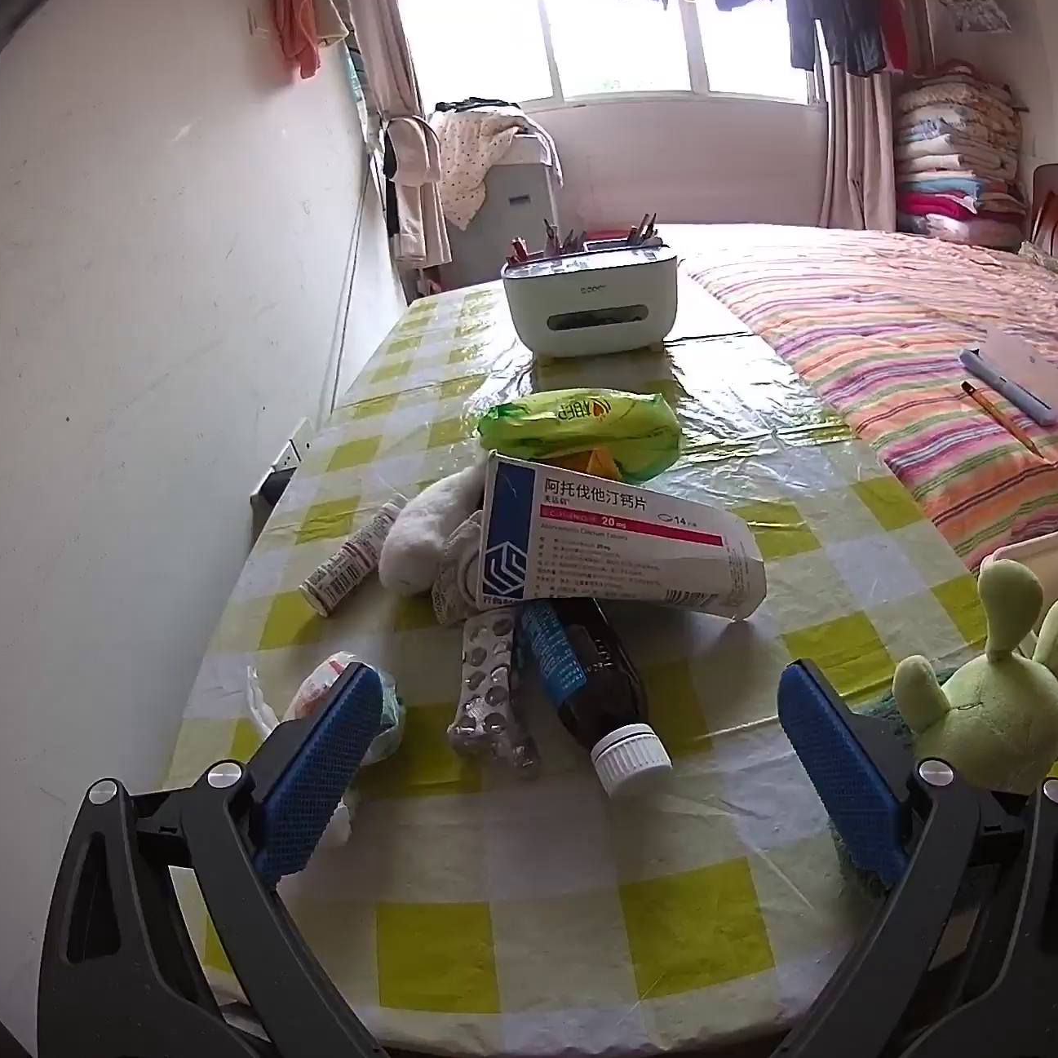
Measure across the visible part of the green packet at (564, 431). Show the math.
Physical size ≈ 13.0 cm
Edge pixels: (478, 423), (680, 442)
Size in pixels = √((680 - 478)² + (442 - 423)²) = 203 px
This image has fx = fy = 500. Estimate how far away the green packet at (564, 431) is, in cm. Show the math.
Distance = focal length · physical size / size in pixels = 500 · 13.0 / 203 = 32.0 cm
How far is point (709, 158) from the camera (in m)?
2.081
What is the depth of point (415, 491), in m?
0.419
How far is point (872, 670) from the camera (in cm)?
23.3
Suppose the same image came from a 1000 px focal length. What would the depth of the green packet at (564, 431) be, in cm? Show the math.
Distance = focal length · physical size / size in pixels = 1000 · 13.0 / 203 = 64.0 cm
